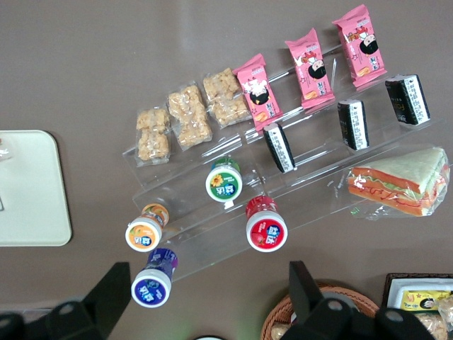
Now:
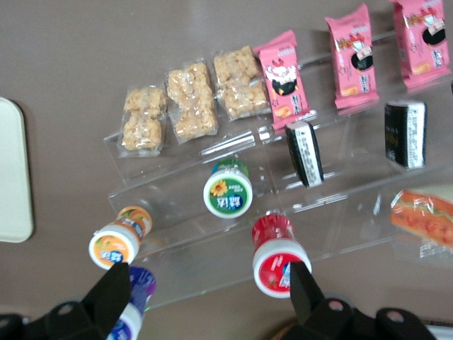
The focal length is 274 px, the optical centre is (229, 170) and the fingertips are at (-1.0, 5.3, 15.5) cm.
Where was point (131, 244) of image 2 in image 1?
[156, 230]
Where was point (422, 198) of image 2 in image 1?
[366, 171]
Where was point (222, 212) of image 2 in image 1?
[221, 198]
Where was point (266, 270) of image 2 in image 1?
[255, 233]
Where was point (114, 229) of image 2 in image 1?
[142, 220]
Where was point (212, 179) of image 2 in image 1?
[211, 174]
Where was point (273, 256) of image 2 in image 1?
[259, 222]
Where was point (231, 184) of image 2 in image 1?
[225, 176]
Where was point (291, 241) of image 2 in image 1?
[270, 211]
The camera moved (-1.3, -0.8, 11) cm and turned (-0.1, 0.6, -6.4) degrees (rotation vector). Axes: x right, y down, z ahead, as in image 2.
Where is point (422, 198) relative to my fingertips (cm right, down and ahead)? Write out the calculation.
In image 1: (366, 171)
Lens distortion: small
Without the rotation = (366, 171) rotated by (0.1, -0.6, 6.4) degrees = (361, 186)
Parallax in x = 361 − 422 = -61 px
Pixels from centre = 361 − 229 = 132 px
Depth = (focal length × move right − pixels from centre × move ahead) / parallax = (274 × (-1.3) − 132 × 11) / (-61) = (-356.2 − 1452) / (-61) = -1808.2 / (-61) = 29.6 cm
Right of the camera ≈ 21.2 cm
Down from the camera ≈ 3.1 cm
Offset = (right, down, depth) − fingertips = (21.2, 3.1, 29.6) − (-1.0, 5.3, 15.5) = (22.2, -2.2, 14.1) cm
Between the fingers? no
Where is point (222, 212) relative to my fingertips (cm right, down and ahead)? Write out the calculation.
In image 1: (221, 198)
Lens distortion: small
Without the rotation = (221, 198) rotated by (0.1, -0.6, 6.4) degrees = (215, 196)
Parallax in y = 196 − 212 = -16 px
Pixels from centre = 196 − 170 = 26 px
Depth = (focal length × move down − pixels from centre × move ahead) / parallax = (274 × (-0.8) − 26 × 11) / (-16) = (-219.2 − 286) / (-16) = -505.2 / (-16) = 31.6 cm
Right of the camera = (x − centre x) × depth / focal length = (222 − 229) × 31.6 / 274 = -0.8 cm
Down from the camera = (y − centre y) × depth / focal length = (212 − 170) × 31.6 / 274 = 4.8 cm
Offset = (right, down, depth) − fingertips = (-0.8, 4.8, 31.6) − (-1.0, 5.3, 15.5) = (0.2, -0.5, 16.1) cm
Between the fingers? no
